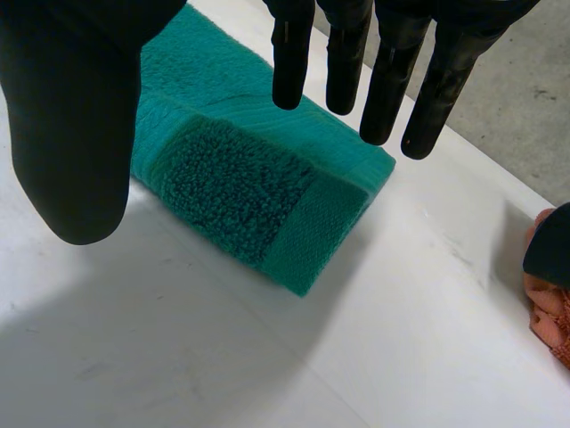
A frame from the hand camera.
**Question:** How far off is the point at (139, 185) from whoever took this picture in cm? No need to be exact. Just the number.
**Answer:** 15

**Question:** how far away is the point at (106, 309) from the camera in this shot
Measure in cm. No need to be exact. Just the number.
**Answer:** 11

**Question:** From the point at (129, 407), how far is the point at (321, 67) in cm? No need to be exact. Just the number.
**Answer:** 41

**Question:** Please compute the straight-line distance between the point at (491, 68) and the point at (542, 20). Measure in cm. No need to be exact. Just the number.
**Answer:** 8

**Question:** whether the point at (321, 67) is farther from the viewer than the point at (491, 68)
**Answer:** no

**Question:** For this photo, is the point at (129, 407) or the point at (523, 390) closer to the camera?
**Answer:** point at (129, 407)

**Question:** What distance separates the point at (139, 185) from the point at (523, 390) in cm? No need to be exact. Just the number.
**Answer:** 21

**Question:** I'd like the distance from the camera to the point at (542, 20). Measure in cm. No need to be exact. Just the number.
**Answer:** 47

